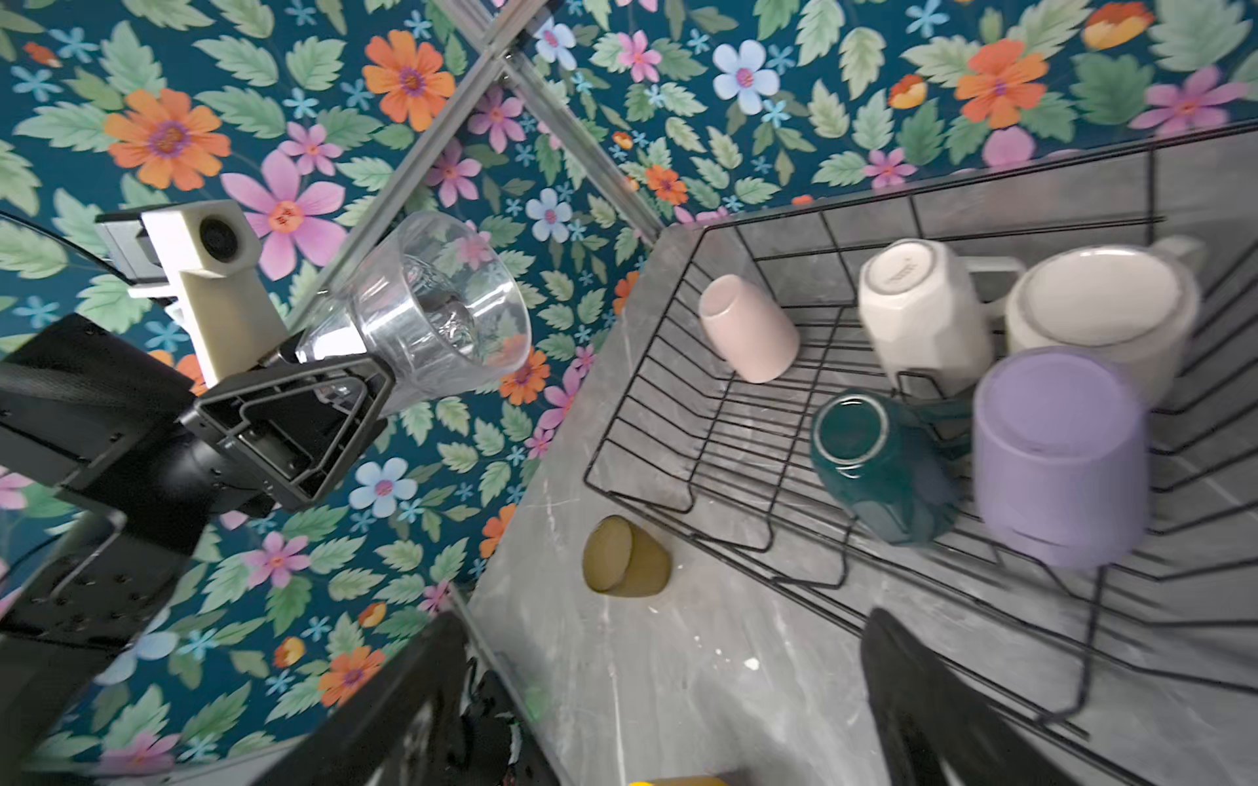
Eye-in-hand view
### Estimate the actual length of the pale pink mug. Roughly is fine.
12 cm

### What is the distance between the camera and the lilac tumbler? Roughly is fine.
20 cm

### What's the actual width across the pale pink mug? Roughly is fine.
8 cm

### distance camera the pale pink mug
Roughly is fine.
45 cm

